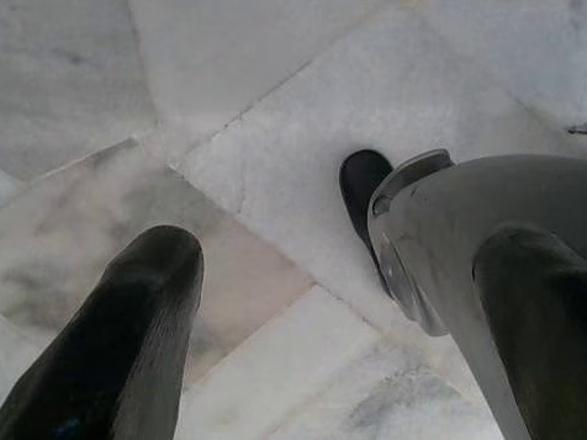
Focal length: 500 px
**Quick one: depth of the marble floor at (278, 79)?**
57.5 centimeters

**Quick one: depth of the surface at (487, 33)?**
55.8 centimeters

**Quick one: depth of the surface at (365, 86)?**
57.3 centimeters

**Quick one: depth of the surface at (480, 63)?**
56.5 centimeters

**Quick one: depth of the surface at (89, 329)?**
6.4 centimeters

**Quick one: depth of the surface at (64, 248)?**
62.5 centimeters

